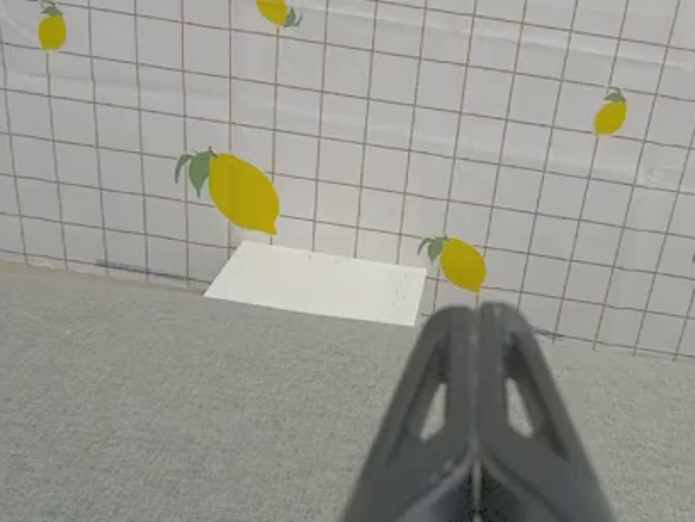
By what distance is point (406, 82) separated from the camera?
2.882 ft

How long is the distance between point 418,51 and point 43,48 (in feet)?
1.331

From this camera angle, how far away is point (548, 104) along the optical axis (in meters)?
0.863

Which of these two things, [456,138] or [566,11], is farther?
[456,138]

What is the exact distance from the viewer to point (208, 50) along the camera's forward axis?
0.901 metres

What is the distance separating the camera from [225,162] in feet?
3.141

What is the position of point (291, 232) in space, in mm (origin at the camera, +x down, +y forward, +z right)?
(-35, 984, -64)

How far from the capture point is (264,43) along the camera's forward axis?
88.7 cm

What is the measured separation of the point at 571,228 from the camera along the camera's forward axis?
919 mm

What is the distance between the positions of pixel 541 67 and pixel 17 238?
659 millimetres

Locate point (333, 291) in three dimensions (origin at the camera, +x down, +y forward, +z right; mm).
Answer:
(33, 916, -13)

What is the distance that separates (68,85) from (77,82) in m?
0.011

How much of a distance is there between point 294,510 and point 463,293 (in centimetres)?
67.5

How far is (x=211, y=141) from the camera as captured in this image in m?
0.949

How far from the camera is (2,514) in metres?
0.304

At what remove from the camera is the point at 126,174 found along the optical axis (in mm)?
987

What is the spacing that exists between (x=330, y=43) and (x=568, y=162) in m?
0.283

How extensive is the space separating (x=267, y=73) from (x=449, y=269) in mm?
299

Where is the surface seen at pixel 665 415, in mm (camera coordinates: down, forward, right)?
(74, 380, 151)
